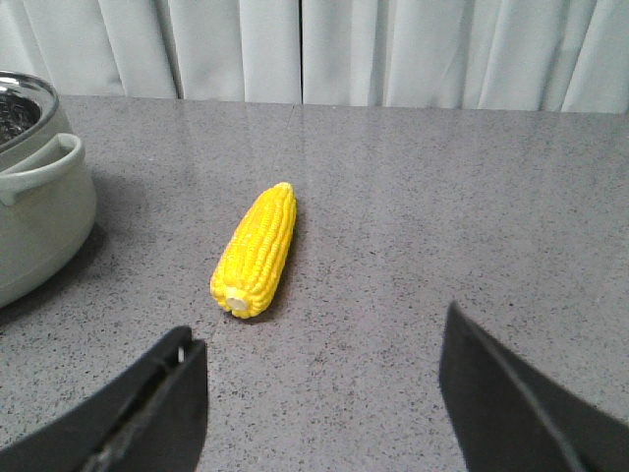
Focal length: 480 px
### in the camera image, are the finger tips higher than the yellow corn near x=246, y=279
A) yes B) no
B)

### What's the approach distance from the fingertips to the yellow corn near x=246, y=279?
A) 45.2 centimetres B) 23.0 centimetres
B)

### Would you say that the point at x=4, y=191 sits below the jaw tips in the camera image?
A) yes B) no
B)

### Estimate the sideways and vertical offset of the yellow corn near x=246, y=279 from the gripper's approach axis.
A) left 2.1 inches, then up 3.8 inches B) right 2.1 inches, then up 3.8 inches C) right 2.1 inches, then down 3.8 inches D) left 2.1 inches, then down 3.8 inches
D)

